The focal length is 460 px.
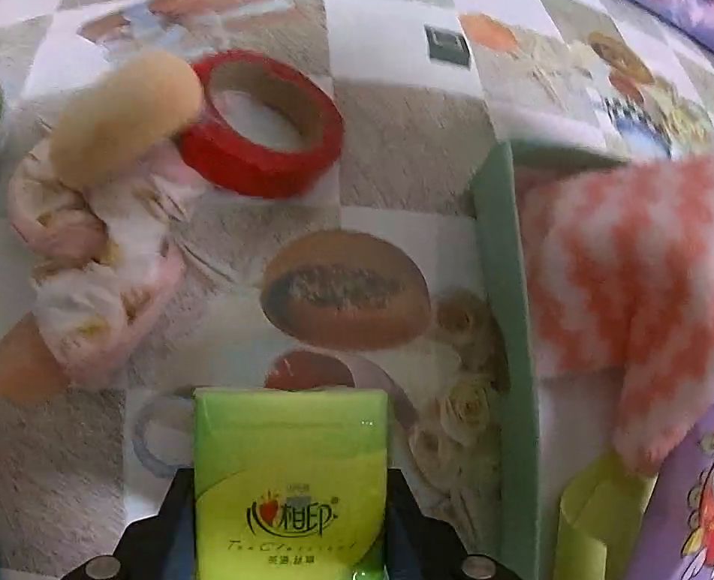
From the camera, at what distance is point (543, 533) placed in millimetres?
130

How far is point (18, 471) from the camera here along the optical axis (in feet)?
0.350

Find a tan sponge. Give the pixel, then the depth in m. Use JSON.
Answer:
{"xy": [126, 118], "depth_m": 0.105}

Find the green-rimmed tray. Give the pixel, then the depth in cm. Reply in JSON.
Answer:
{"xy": [500, 314], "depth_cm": 13.9}

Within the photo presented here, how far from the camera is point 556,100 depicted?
19.9 cm

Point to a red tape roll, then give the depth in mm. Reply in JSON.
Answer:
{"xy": [264, 121], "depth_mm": 160}

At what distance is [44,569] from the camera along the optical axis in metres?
0.099

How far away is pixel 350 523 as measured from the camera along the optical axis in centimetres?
9.8

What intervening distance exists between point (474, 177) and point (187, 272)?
105 mm

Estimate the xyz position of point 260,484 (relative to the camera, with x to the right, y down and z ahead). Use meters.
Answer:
(-0.021, 0.044, 0.097)

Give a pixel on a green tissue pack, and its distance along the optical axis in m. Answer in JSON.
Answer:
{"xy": [290, 509], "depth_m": 0.096}

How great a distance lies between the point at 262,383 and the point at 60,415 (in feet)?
0.213

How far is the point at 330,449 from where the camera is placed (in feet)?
0.335

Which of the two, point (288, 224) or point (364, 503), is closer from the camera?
point (364, 503)

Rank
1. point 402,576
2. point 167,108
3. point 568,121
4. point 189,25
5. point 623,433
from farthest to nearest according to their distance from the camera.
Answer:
point 568,121, point 189,25, point 623,433, point 167,108, point 402,576

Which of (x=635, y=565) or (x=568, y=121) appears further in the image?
(x=568, y=121)

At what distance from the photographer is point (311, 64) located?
0.175 meters

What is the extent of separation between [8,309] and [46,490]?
2.46 inches

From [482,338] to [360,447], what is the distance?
2.61 inches

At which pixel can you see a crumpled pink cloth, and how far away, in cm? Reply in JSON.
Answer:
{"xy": [99, 267], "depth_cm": 11.1}

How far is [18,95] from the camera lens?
0.489ft

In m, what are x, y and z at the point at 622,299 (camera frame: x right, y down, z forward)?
(0.080, 0.000, 0.122)
